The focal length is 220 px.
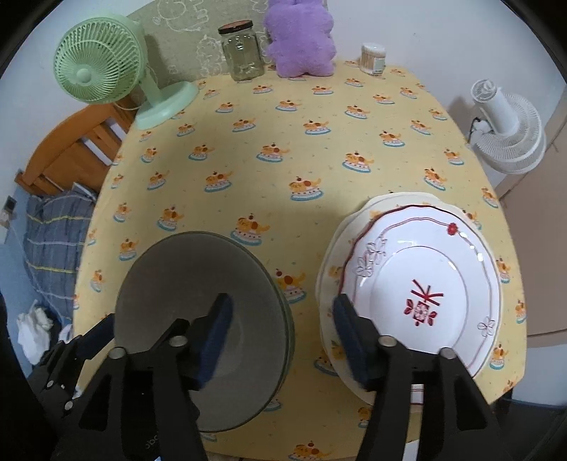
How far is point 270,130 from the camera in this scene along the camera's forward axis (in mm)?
300

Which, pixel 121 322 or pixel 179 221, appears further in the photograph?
pixel 179 221

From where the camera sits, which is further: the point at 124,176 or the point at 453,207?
the point at 124,176

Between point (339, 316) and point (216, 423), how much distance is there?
9.7cm

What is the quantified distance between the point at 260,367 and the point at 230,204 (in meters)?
0.199

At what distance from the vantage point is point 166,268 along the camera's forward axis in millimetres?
132

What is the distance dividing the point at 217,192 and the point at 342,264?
18.3cm

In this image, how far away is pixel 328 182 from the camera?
25.3cm

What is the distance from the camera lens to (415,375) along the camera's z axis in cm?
6.1

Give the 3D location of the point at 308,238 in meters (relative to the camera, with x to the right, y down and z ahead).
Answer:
(0.028, -0.005, 0.231)

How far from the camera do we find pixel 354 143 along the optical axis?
27.3 cm

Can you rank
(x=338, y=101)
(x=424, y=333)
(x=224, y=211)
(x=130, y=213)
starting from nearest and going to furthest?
(x=424, y=333) < (x=224, y=211) < (x=130, y=213) < (x=338, y=101)

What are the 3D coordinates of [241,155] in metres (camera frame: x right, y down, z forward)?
(-0.056, -0.123, 0.287)

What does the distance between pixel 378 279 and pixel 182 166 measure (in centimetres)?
30.6

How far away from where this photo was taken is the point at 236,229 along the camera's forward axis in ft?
0.807

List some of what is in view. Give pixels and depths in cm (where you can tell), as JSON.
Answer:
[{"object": "cream plate", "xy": [329, 283], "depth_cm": 17.0}, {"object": "cotton-swab tub", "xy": [372, 59]}, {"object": "white fan", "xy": [506, 120]}, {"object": "purple plush toy", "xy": [301, 38]}, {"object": "glass jar", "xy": [243, 49]}, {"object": "green fan", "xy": [103, 64]}]

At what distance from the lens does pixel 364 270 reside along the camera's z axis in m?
0.167

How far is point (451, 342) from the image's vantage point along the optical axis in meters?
0.146
